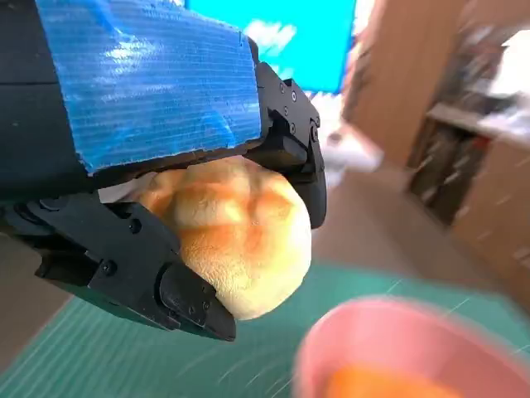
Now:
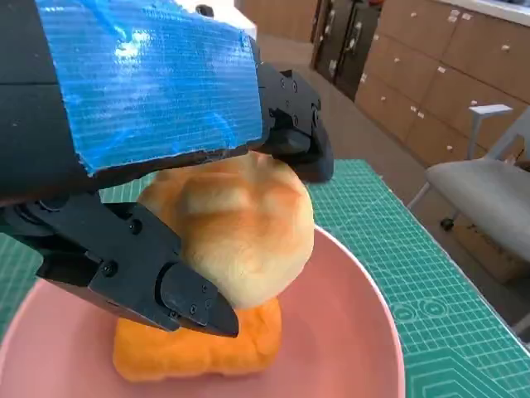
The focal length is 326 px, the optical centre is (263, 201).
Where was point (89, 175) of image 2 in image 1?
on the gripper
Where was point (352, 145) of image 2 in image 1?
[447, 277]
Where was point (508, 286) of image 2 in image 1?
out of view
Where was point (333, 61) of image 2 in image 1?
[429, 190]
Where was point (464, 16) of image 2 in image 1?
out of view
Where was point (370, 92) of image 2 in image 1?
[469, 226]
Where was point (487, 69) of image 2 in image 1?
out of view
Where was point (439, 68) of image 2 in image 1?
out of view
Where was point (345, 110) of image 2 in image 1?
[439, 239]
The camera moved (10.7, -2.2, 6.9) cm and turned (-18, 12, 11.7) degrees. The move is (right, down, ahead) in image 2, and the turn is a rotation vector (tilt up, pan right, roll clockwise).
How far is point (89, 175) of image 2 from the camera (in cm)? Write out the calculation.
In image 1: it moves with the camera, so can't triangulate
Depth by eye ~ 5.8 cm
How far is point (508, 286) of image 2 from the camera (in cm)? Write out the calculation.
In image 1: out of view, so can't triangulate
Depth by eye ~ 124.1 cm
